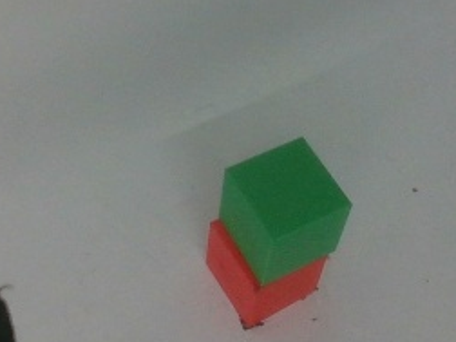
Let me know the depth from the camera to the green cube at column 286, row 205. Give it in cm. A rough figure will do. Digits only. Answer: 42
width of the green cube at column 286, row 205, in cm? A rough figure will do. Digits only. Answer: 6
